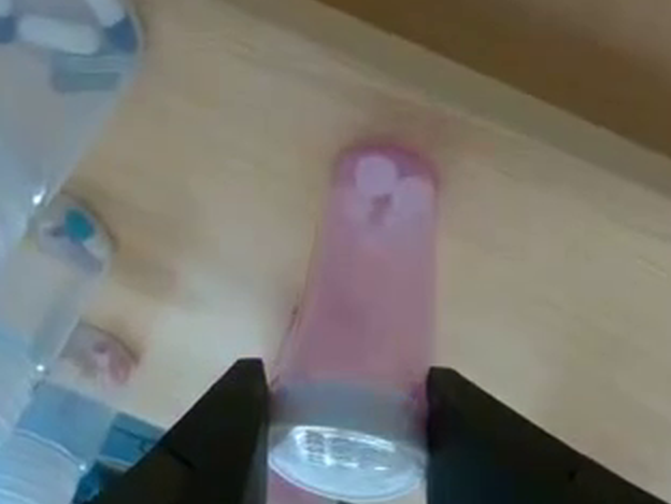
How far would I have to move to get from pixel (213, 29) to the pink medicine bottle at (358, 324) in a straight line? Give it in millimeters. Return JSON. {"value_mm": 63}
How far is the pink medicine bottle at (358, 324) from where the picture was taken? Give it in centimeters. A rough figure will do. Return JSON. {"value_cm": 10}
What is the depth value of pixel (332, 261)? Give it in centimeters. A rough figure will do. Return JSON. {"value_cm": 12}
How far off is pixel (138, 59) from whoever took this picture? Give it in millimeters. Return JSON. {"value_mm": 135}
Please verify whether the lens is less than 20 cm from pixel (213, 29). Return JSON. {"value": true}
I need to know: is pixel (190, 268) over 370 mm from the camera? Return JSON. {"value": false}
